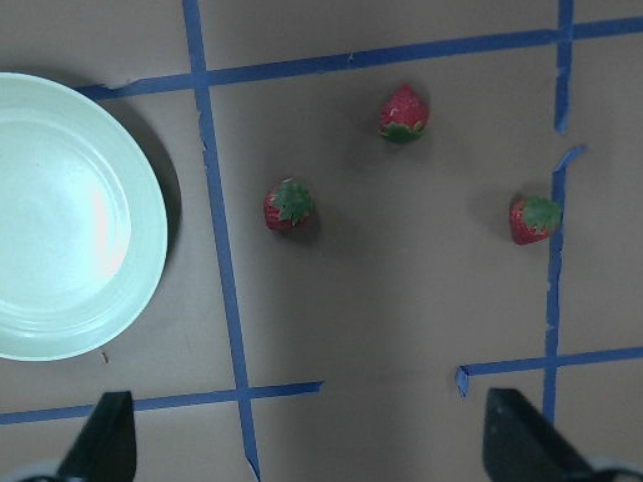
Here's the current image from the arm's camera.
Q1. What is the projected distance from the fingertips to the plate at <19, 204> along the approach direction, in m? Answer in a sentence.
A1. Counting only the direction the gripper points, the plate at <19, 204> is ahead of the jaw tips by 0.25 m.

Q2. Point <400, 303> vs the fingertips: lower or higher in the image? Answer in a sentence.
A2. Point <400, 303> is higher in the image.

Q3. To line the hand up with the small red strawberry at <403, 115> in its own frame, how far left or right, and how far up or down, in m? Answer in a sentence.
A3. The gripper should go 0.07 m to the right and 0.09 m up.

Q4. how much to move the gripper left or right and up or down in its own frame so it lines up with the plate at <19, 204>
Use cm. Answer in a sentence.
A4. It's 19 cm to the left and 3 cm up in the gripper's frame.

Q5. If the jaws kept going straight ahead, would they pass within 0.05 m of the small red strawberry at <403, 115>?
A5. no

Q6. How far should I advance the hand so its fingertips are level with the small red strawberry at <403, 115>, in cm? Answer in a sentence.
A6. Along where the gripper points, the separation between its tips and the small red strawberry at <403, 115> is 23 cm.

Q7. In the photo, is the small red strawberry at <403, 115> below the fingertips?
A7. No.

